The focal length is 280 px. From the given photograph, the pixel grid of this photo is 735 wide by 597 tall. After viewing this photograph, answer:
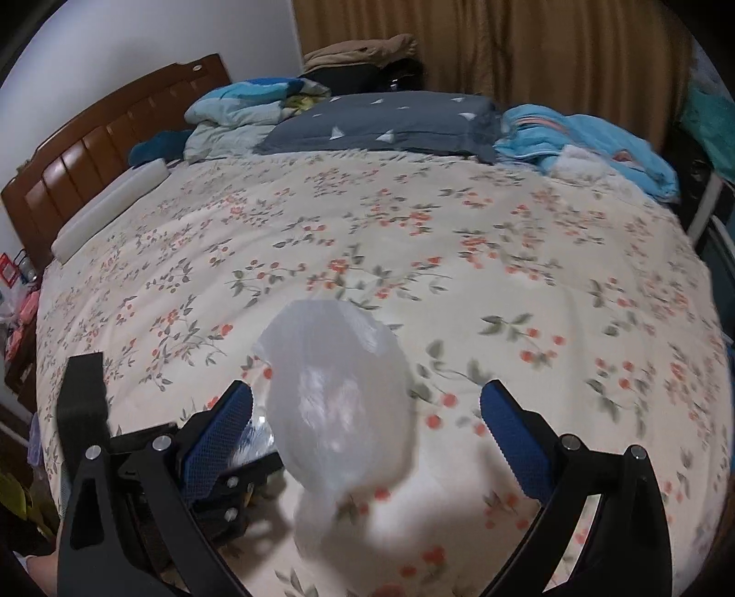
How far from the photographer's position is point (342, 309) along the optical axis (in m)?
0.199

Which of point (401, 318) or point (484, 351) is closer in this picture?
point (484, 351)

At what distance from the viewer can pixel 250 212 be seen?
0.462 metres

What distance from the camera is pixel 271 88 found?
73.1 centimetres

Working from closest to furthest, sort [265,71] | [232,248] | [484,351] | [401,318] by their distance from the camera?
[484,351], [401,318], [232,248], [265,71]

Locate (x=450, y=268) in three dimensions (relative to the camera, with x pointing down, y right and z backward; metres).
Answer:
(-0.040, 0.092, -0.286)

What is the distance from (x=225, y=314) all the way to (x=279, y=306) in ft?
0.232

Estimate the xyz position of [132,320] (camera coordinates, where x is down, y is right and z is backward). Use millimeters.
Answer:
(21, -352, -325)

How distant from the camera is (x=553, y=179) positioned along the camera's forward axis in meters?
0.373

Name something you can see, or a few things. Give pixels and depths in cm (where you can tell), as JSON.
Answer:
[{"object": "wooden headboard", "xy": [92, 156]}, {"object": "grey pillow", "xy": [381, 124], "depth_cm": 56.2}]

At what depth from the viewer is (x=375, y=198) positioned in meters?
0.415

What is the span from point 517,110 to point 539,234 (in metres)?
0.502

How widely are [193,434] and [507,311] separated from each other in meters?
0.257

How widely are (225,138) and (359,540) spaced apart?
112.2cm

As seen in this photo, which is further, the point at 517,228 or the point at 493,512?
the point at 517,228

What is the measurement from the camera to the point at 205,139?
0.819m

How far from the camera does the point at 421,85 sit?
1.251 metres

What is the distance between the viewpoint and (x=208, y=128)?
0.818 metres
